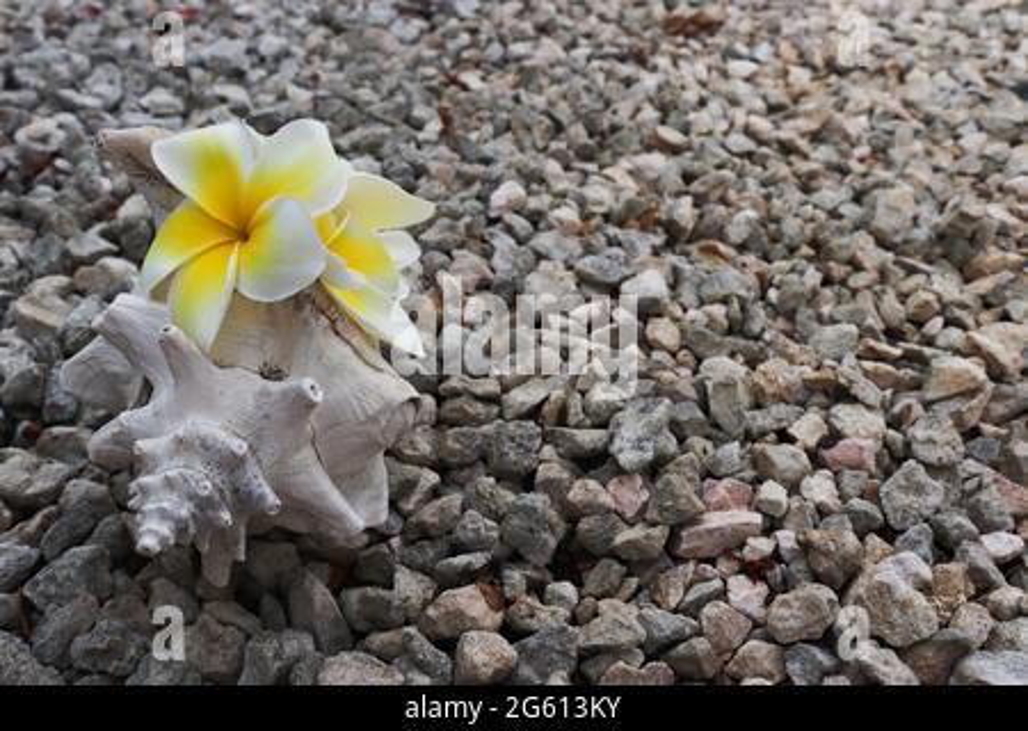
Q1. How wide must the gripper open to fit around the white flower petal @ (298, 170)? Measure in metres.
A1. 0.033

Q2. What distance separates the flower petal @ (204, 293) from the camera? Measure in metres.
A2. 0.643

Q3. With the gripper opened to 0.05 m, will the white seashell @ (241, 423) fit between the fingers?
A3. No

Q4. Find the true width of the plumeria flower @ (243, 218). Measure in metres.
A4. 0.075

